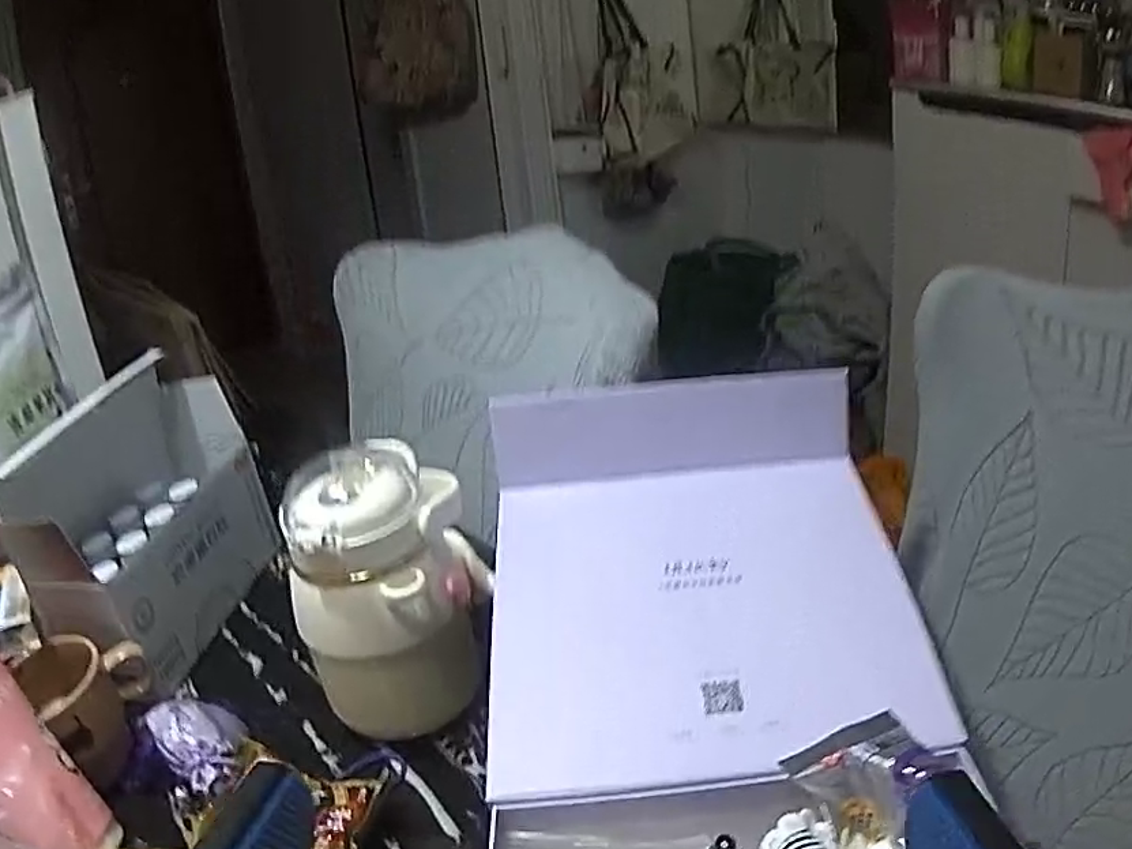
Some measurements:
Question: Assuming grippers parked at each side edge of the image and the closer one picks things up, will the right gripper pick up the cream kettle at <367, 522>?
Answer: no

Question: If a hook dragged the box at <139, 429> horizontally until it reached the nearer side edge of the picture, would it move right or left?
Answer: left

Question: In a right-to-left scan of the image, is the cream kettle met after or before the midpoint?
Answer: after

